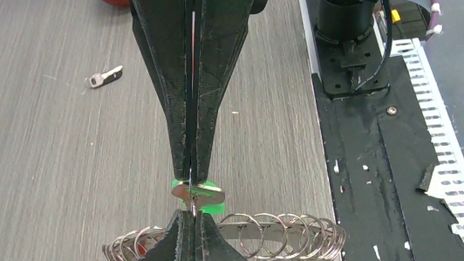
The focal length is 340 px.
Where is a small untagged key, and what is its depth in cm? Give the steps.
Position in the image: (100, 78)
Opposite edges: (88, 83), (121, 72)
Apparent span = sqrt((121 - 88)**2 + (83 - 72)**2) = 35 px
Real span ~ 5.2 cm
Distance = focal length * real span / apparent span = 340 * 5.2 / 35 = 50.5 cm
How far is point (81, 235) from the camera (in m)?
0.400
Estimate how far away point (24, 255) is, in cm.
40.7
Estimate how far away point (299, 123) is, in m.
0.394
